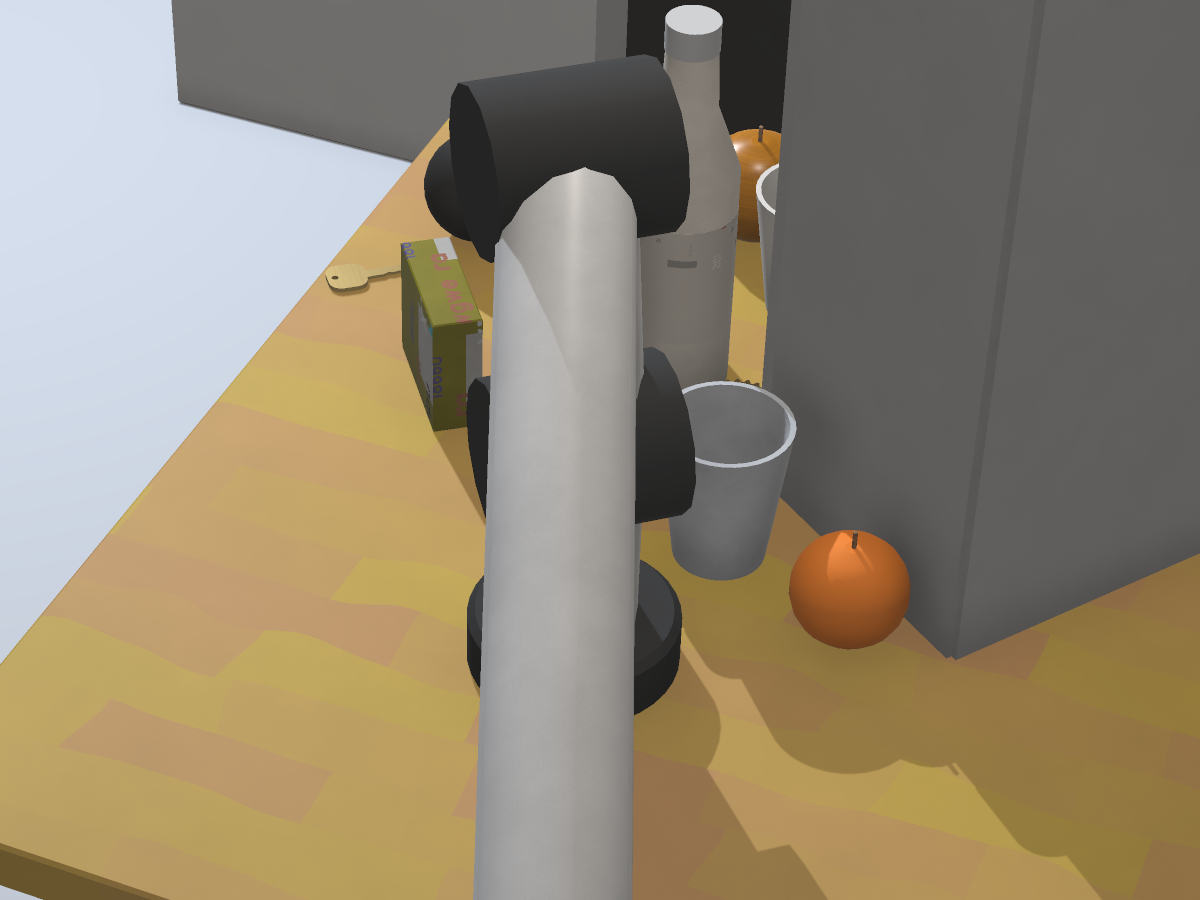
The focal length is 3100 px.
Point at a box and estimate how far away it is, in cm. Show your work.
Position in the image: (440, 330)
Edge pixels: (440, 238), (444, 429)
Apparent span = sqrt((444 - 440)^2 + (429 - 238)^2) = 191 px
Actual span ≈ 10.7 cm
Distance = focal length * actual span / apparent span = 3100 * 10.7 / 191 = 173.7 cm
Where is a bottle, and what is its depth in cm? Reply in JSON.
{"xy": [708, 233], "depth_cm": 167.7}
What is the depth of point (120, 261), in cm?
338.4
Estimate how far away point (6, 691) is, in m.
1.550
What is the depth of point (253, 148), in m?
3.562
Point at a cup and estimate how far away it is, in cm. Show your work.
Position in the image: (732, 478)
Edge pixels: (720, 580), (742, 383)
Apparent span = sqrt((742 - 720)^2 + (580 - 383)^2) = 198 px
Actual span ≈ 10.4 cm
Distance = focal length * actual span / apparent span = 3100 * 10.4 / 198 = 162.8 cm
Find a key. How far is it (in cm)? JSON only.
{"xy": [355, 276], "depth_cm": 182.5}
